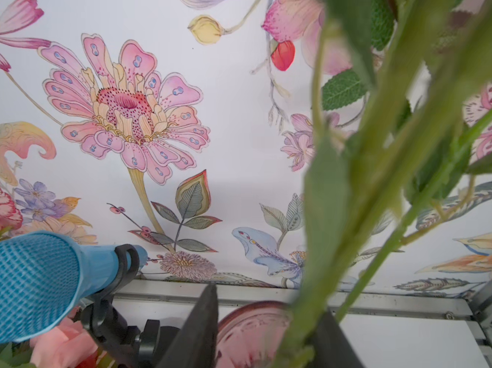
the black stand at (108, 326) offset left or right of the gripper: left by 4.6 inches
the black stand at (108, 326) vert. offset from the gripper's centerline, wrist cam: down by 4.2 inches
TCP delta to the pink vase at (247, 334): left by 0.3 inches, down by 3.3 inches, forward by 1.5 inches
